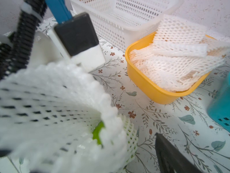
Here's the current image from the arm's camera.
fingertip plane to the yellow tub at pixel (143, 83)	5.2 inches.
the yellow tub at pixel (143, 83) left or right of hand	Right.
